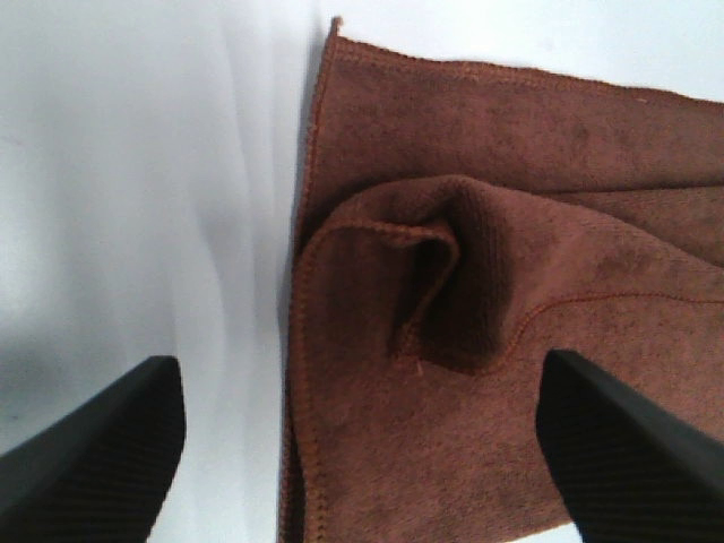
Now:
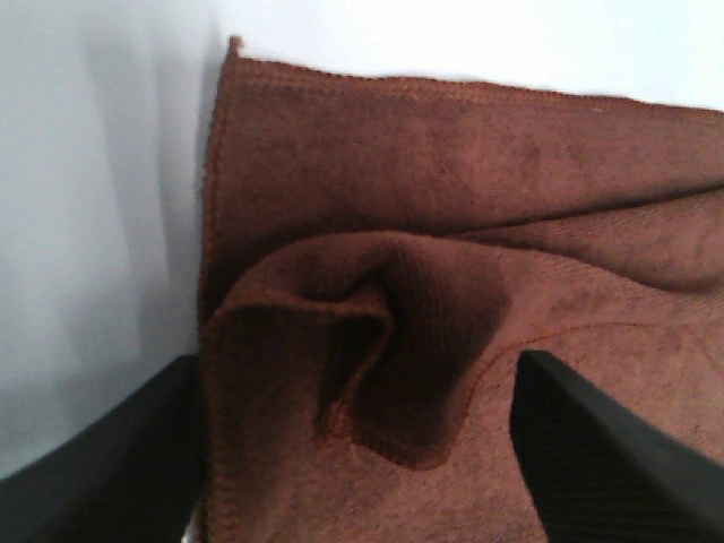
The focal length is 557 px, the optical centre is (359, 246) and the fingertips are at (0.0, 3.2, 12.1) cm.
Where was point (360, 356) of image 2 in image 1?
[428, 284]
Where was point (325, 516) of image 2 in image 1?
[395, 422]
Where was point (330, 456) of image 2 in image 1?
[400, 373]
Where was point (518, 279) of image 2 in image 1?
[566, 225]
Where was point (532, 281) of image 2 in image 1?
[579, 228]
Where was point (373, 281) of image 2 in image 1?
[442, 216]
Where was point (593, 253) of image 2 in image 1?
[639, 227]
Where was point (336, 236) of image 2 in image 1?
[411, 180]
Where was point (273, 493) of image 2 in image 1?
[348, 389]
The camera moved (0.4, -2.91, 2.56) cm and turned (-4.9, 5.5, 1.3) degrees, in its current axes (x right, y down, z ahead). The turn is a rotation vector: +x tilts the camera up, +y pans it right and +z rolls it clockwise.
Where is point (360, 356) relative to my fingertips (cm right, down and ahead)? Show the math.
Match in image 1: (428, 284)
Lens distortion: small
With the camera's turn undone = (428, 284) rotated by (4.9, -5.5, -1.3) degrees = (374, 235)
Shift in y = 235 - 356 = -121 px
Pixels from centre = 235 - 246 = -11 px
Depth = (focal length · move down - pixels from centre · move ahead) / shift = (557 · (-2.91) - (-11) · 2.56) / (-121) = (-1620.87 - (-28.16)) / (-121) = -1592.71 / (-121) = 13.2 cm
Right of the camera = (x - centre x) · depth / focal length = (360 - 359) · 13.2 / 557 = 0.0 cm
Down from the camera = (y - centre y) · depth / focal length = (356 - 246) · 13.2 / 557 = 2.6 cm
Offset = (right, down, depth) - fingertips = (0.0, 2.6, 13.2) - (0.0, 3.2, 12.1) = (0.0, -0.6, 1.1) cm
If I closed now, would that point be between the fingertips? maybe
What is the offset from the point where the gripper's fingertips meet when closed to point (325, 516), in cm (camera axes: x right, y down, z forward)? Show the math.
Match in image 1: (395, 422)
Lens distortion: small
With the camera's turn undone = (395, 422) rotated by (4.9, -5.5, -1.3) degrees = (345, 370)
Shift in y = 370 - 516 = -146 px
Pixels from centre = 370 - 246 = 124 px
Depth = (focal length · move down - pixels from centre · move ahead) / shift = (557 · (-2.91) - 124 · 2.56) / (-146) = (-1620.87 - 317.44) / (-146) = -1938.31 / (-146) = 13.3 cm
Right of the camera = (x - centre x) · depth / focal length = (325 - 359) · 13.3 / 557 = -0.8 cm
Down from the camera = (y - centre y) · depth / focal length = (516 - 246) · 13.3 / 557 = 6.4 cm
Offset = (right, down, depth) - fingertips = (-0.8, 6.4, 13.3) - (0.0, 3.2, 12.1) = (-0.8, 3.2, 1.2) cm
If I closed now, would that point be between the fingertips? no
